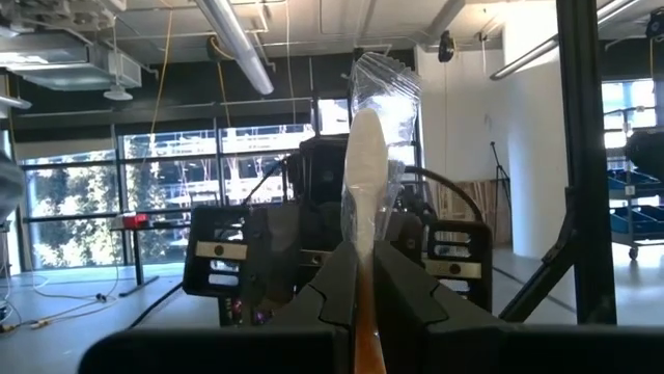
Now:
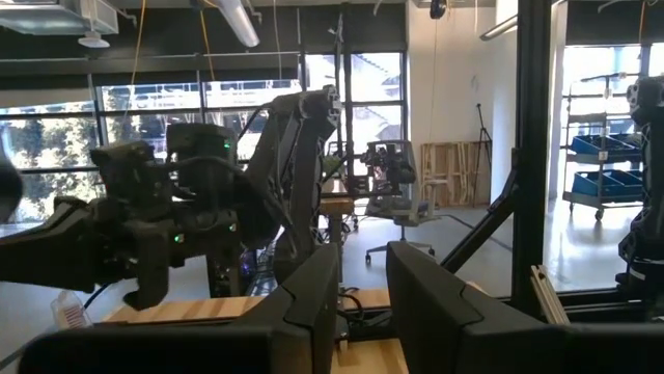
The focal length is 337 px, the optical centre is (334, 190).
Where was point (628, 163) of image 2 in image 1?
[657, 198]
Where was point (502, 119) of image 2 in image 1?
[518, 157]
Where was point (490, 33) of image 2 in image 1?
[500, 73]
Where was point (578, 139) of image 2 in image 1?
hidden
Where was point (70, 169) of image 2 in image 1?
[89, 216]
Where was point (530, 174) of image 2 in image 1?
[591, 216]
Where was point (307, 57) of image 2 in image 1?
[320, 102]
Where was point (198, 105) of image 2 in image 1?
[214, 151]
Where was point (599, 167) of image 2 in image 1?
[626, 203]
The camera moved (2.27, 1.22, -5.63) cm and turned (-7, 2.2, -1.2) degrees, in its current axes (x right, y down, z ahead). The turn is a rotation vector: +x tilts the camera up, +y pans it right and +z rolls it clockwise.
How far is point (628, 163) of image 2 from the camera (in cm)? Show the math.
Same point in image 1: (657, 198)
Lens distortion: small
With the camera's turn undone = (657, 198) rotated by (7, -2.2, 1.2) degrees = (634, 164)
Shift in x = 634 − 628 = 6 px, too small to triangulate
Depth ≈ 357.4 cm
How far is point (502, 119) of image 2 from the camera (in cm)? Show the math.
Same point in image 1: (518, 157)
Lens distortion: small
With the camera's turn undone = (518, 157) rotated by (7, -2.2, 1.2) degrees = (506, 120)
Shift in x = 506 − 502 = 4 px, too small to triangulate
Depth ≈ 404.6 cm
